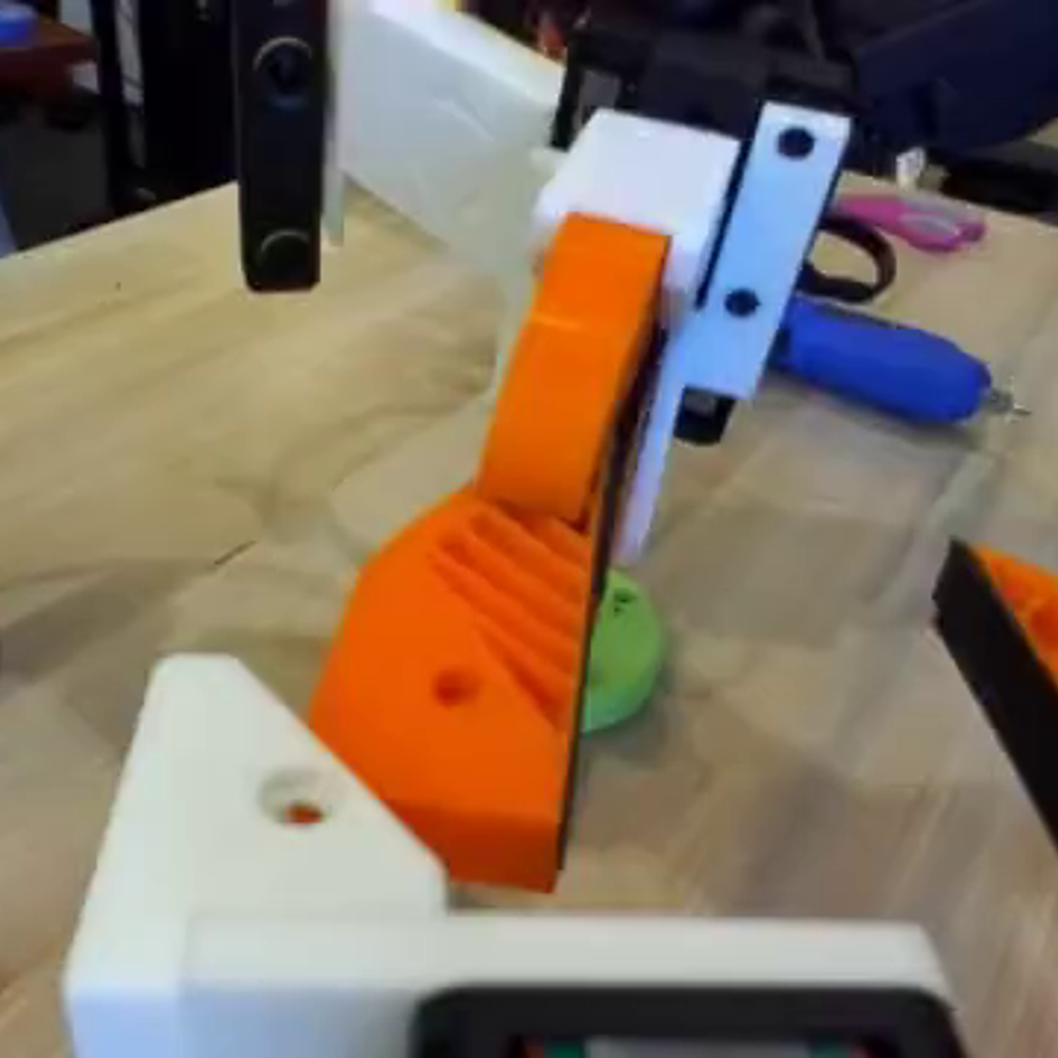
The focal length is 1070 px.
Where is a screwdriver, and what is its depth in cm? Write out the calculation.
Position in the image: (877, 362)
Endpoints: (888, 412), (915, 331)
Apparent span = √((915 - 888)² + (412 - 331)²) = 85 px
True span ≈ 4.4 cm
Depth = focal length × true span / apparent span = 1070 × 4.4 / 85 = 55.4 cm
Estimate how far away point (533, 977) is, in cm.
8.0
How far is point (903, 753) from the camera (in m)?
0.392
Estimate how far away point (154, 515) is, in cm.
47.1
